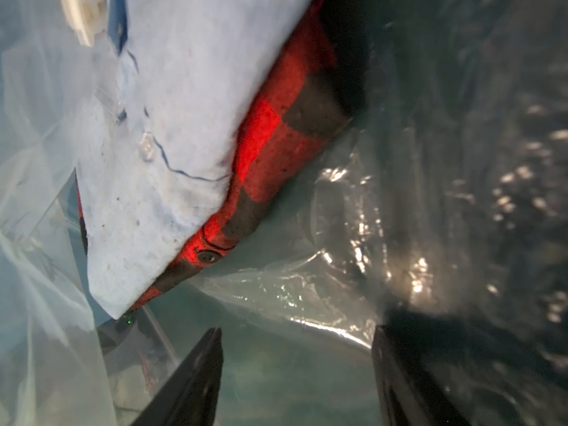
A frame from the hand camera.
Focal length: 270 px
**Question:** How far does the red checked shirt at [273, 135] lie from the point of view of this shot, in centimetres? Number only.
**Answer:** 7.8

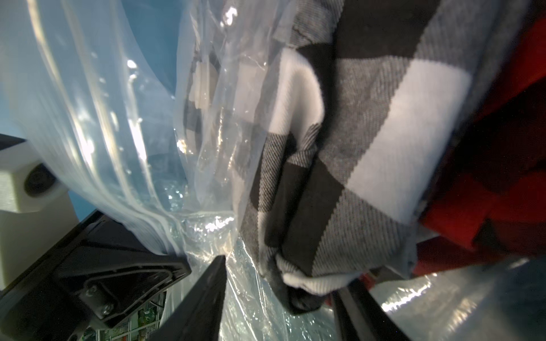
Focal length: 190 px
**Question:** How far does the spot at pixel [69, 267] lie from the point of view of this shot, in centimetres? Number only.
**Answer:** 12.3

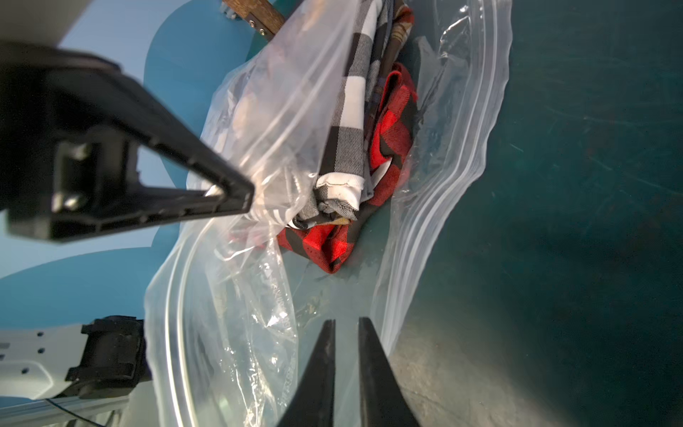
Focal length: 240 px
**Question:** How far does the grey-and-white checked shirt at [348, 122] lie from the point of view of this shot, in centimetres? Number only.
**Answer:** 18.4

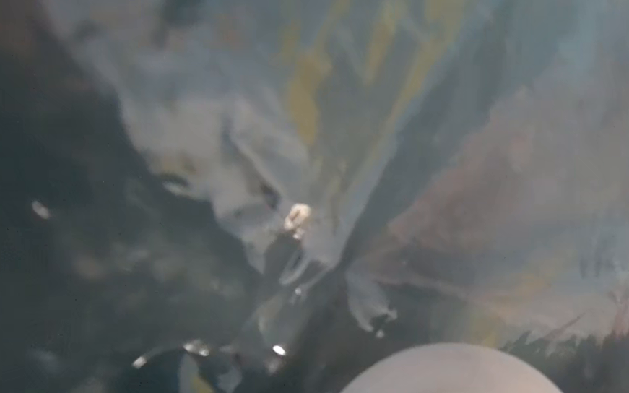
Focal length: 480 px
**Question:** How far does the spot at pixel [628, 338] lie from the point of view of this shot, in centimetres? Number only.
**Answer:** 10.0

